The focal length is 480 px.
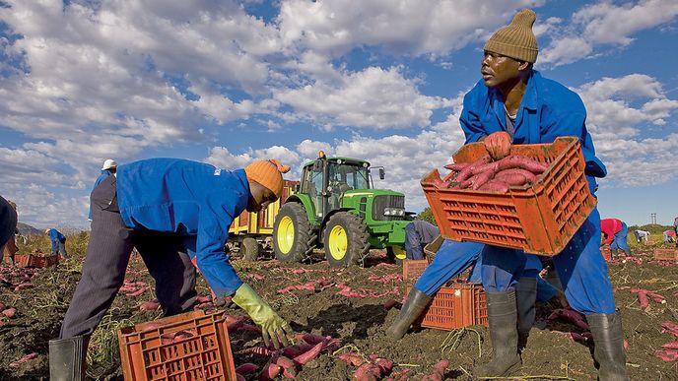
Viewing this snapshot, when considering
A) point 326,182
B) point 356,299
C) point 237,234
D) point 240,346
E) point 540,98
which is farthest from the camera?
point 237,234

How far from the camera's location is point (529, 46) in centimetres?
260

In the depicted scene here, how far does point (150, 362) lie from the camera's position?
223 cm

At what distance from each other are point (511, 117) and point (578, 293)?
1.04 meters

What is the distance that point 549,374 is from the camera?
9.12ft

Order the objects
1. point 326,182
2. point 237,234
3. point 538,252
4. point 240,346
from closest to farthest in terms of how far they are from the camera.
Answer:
point 538,252
point 240,346
point 326,182
point 237,234

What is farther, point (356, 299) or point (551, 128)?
point (356, 299)

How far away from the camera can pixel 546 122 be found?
266 cm

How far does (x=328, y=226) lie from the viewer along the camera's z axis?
10008mm

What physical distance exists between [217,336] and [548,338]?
2.15 m

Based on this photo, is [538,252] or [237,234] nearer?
[538,252]

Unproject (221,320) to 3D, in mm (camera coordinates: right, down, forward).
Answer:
(-608, 671, 2502)

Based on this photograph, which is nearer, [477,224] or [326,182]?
[477,224]

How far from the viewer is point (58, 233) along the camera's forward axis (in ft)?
44.5

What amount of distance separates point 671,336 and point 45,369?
446 centimetres

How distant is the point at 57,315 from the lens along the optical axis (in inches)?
194

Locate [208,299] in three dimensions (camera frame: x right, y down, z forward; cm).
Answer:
(-140, 117, 520)

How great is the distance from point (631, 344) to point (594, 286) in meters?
1.24

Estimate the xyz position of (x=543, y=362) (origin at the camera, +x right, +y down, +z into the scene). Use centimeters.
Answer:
(123, 104, 292)

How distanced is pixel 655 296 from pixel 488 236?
365 centimetres

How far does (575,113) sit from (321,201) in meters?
8.15

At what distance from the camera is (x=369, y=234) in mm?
9234

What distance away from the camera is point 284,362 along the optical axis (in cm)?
276
